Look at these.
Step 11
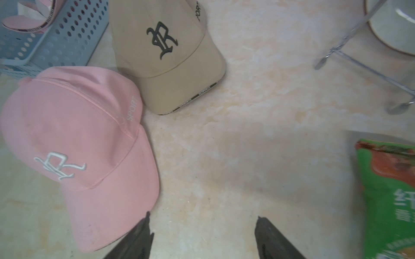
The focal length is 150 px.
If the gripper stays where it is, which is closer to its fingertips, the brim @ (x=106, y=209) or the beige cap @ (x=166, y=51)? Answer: brim
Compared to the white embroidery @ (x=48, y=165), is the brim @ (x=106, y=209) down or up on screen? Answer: down
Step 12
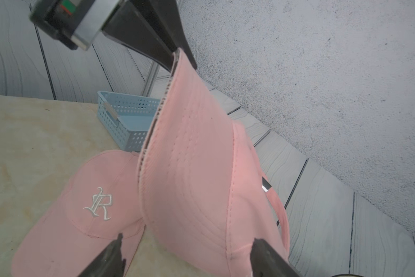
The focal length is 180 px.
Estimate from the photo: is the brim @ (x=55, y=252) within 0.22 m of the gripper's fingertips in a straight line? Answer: Nope
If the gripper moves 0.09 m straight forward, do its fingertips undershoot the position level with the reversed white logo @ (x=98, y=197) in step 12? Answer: Yep
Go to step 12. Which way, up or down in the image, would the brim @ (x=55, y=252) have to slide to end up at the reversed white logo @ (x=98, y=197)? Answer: up
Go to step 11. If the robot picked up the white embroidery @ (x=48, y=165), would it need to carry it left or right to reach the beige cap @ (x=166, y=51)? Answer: right
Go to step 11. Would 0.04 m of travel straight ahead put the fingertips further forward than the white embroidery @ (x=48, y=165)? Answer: Nope
